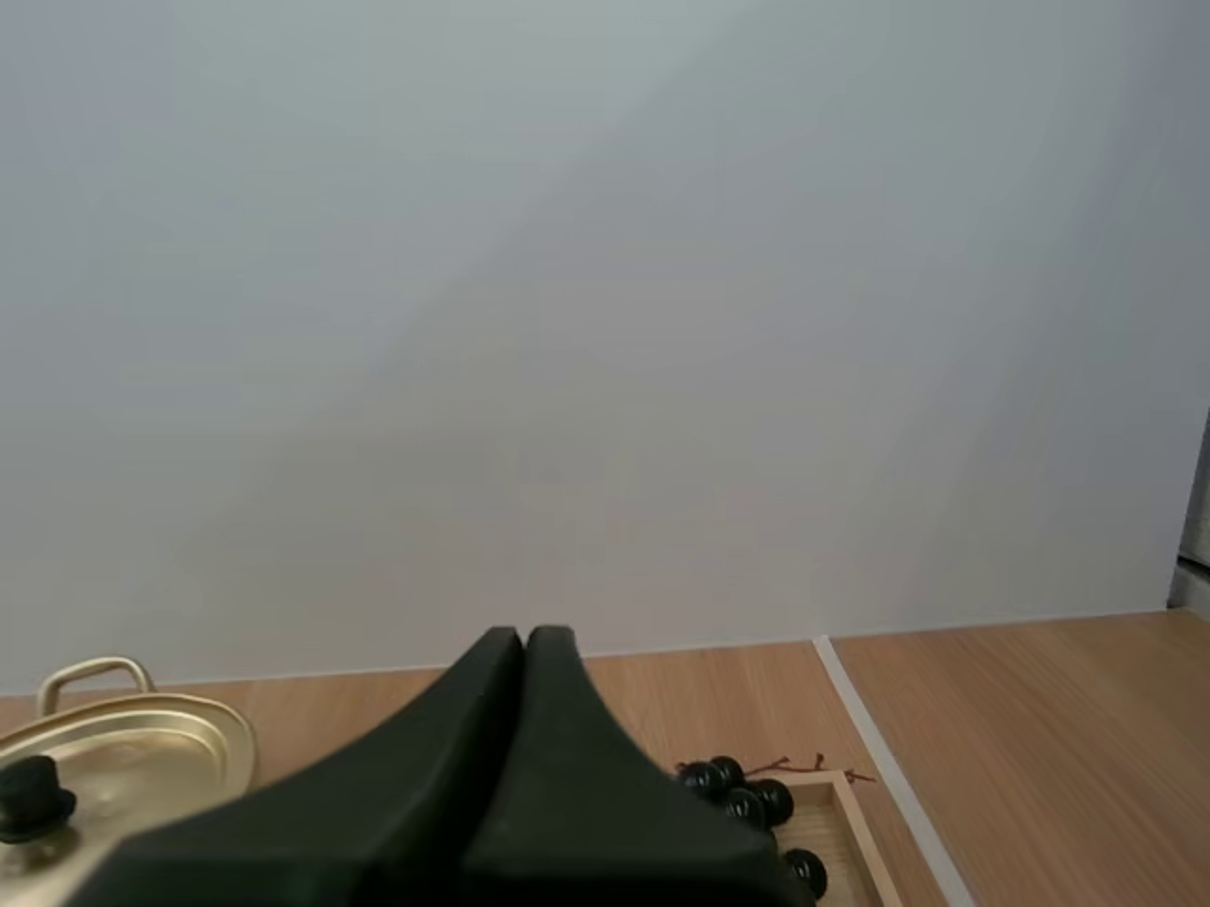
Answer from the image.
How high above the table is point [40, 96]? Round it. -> 38 cm
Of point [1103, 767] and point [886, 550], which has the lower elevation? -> point [1103, 767]
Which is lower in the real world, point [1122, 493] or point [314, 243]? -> point [1122, 493]
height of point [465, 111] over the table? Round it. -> 36 cm
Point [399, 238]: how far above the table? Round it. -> 29 cm
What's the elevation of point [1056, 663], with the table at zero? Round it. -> 0 cm
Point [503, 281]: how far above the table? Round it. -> 27 cm
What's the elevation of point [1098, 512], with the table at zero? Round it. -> 8 cm
